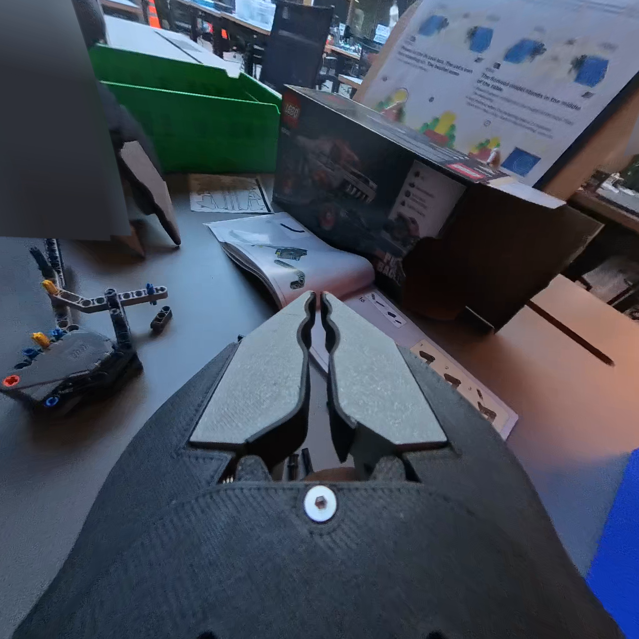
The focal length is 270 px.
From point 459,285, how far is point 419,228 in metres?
0.089

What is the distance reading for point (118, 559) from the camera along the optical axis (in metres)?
0.043

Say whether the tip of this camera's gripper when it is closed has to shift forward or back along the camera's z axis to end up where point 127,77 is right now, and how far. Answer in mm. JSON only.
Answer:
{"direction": "forward", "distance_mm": 292}

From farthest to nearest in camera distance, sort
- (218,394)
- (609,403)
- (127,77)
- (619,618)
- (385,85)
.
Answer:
(127,77), (385,85), (609,403), (619,618), (218,394)

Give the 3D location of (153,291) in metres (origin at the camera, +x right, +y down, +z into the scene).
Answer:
(-0.130, -0.022, 0.210)

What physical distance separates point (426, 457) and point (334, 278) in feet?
0.780

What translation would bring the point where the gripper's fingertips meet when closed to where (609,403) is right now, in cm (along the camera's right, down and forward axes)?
(31.1, 10.4, 13.4)

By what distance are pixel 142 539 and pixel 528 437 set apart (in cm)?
29.3

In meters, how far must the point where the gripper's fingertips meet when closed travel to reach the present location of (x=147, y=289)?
0.142

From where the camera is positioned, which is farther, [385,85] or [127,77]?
[127,77]

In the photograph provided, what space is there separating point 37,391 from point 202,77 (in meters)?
0.596

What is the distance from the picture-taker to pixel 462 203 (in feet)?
0.751

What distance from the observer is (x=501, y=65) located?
12.70 inches

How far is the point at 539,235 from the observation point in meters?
0.236

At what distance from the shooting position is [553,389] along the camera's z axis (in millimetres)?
282

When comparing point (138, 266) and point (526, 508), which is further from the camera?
point (138, 266)

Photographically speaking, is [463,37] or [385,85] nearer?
[463,37]

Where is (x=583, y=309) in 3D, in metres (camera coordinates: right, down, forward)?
(0.405, -0.016, 0.411)

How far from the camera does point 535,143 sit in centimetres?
30.5

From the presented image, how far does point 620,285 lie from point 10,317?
3.553 metres

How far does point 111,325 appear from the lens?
0.217 m

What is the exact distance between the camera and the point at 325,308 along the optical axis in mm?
122

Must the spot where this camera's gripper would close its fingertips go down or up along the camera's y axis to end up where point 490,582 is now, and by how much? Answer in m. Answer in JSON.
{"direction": "down", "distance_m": 0.054}

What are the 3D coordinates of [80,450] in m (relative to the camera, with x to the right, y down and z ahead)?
(-0.142, 0.078, 0.159)

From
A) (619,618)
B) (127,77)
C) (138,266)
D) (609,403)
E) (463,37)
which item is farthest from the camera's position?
(127,77)

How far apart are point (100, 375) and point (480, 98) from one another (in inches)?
19.17

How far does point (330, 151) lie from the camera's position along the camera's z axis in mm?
306
